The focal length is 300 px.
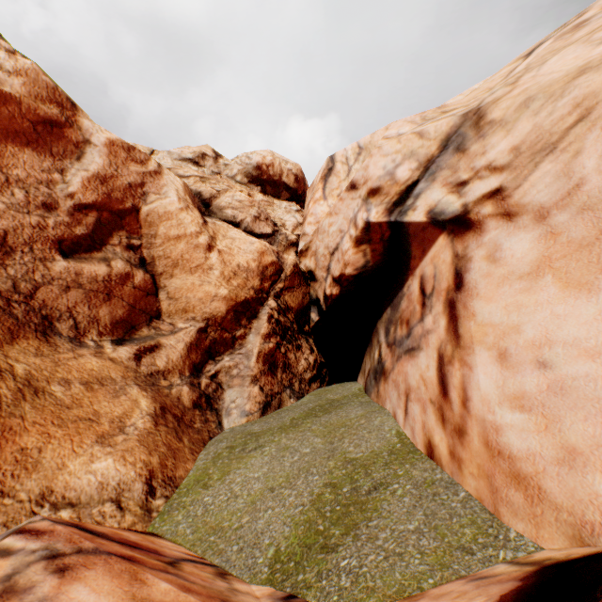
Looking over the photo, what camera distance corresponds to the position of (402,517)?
12.7 ft

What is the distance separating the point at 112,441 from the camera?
5488 millimetres

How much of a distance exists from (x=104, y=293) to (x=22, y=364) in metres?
2.24

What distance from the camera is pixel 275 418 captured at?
864cm

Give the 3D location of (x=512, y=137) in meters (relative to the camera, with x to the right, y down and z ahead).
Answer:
(3.17, -2.45, 4.52)

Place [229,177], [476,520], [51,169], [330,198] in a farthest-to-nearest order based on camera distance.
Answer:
1. [229,177]
2. [330,198]
3. [51,169]
4. [476,520]

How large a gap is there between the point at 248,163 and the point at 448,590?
13598 mm

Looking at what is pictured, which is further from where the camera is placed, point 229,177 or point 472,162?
point 229,177

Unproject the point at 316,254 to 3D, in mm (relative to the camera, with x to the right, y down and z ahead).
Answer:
(537, -1612, 10422)

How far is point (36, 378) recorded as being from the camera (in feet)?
17.2

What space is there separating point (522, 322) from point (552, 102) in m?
3.04

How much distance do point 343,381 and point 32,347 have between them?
10.3 m

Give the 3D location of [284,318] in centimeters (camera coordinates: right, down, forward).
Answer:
(-55, 58, 1012)

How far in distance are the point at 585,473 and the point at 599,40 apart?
19.7 feet

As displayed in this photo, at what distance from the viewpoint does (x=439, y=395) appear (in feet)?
16.2

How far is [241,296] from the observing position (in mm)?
9039

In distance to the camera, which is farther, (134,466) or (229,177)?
(229,177)

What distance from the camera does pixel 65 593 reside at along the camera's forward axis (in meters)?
2.60

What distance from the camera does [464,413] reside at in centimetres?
424

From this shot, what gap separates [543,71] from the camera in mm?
4988

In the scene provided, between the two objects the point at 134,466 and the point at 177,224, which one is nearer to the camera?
the point at 134,466

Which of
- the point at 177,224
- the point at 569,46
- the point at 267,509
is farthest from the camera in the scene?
the point at 177,224

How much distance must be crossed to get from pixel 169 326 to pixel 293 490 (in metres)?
5.25
